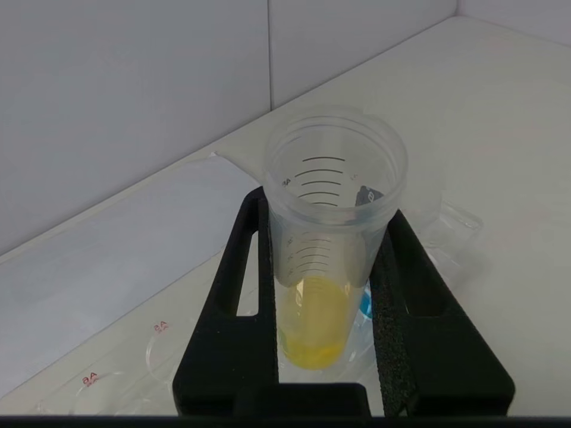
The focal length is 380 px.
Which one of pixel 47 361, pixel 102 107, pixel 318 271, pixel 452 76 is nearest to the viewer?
pixel 318 271

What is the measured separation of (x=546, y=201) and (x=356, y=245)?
32.5 cm

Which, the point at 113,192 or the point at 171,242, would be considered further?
the point at 113,192

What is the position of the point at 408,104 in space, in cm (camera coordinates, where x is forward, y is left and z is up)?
(44.3, -14.3, 12.7)

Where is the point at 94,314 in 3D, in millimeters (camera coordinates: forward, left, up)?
(267, 134, -70)

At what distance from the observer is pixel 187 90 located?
0.346m

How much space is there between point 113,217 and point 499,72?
493 millimetres

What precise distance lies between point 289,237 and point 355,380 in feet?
0.540

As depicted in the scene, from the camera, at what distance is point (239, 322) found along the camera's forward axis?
0.255 ft

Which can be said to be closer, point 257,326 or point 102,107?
point 257,326

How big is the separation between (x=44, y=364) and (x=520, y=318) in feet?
1.048

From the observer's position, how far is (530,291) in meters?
0.279

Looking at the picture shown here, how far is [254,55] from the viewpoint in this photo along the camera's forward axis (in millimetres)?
380

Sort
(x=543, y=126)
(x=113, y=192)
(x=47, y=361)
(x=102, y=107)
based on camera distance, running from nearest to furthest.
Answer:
(x=47, y=361) < (x=102, y=107) < (x=113, y=192) < (x=543, y=126)

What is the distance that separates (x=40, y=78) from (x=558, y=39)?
647 mm

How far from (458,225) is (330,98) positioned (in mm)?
214

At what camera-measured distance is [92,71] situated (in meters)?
0.279

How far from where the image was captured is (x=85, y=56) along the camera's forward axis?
27.0cm

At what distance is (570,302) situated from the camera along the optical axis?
27.3 centimetres

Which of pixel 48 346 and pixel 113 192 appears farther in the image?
pixel 113 192

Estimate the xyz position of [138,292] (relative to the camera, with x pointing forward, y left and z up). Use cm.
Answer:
(27.8, 10.6, -5.7)

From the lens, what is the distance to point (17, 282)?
0.930 feet

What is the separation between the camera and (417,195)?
345 millimetres
